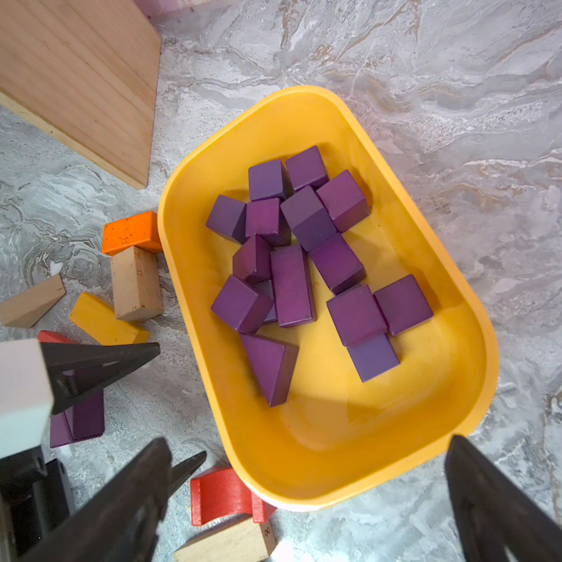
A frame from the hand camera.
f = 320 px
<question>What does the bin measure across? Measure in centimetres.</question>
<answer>16.3 cm.</answer>
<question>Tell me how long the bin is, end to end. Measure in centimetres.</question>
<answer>24.7 cm.</answer>
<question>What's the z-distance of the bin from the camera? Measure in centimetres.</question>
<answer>25.0 cm.</answer>
